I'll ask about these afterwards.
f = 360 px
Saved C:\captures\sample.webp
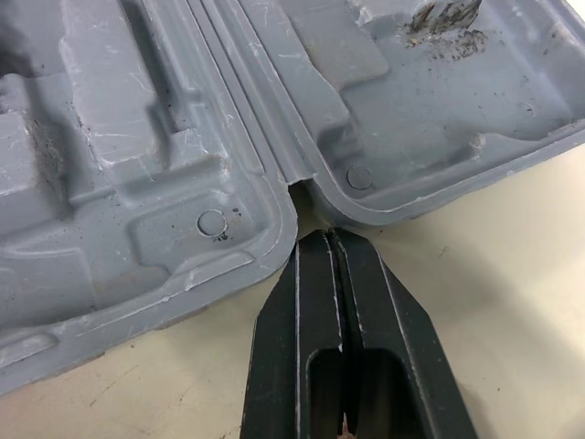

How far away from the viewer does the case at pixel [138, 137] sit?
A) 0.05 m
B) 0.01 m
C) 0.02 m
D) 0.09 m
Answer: D) 0.09 m
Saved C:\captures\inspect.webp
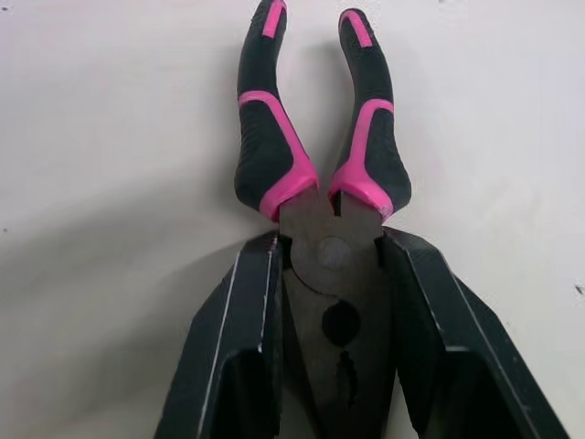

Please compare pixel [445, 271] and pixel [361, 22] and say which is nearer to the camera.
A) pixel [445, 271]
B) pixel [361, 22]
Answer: A) pixel [445, 271]
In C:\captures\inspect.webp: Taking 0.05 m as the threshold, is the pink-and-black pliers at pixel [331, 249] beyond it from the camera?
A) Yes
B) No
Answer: A) Yes
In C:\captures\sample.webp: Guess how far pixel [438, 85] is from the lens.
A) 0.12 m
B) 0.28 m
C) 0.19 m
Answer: A) 0.12 m
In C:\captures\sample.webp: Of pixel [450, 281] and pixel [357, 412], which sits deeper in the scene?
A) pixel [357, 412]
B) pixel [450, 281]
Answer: B) pixel [450, 281]
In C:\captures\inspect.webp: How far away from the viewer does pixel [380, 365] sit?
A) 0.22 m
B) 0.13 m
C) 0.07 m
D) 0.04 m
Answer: C) 0.07 m
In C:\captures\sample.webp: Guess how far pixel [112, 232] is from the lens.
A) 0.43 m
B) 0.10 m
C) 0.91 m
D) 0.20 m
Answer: B) 0.10 m
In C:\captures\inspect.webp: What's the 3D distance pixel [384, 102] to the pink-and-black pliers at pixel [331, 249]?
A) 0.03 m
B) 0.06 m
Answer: B) 0.06 m
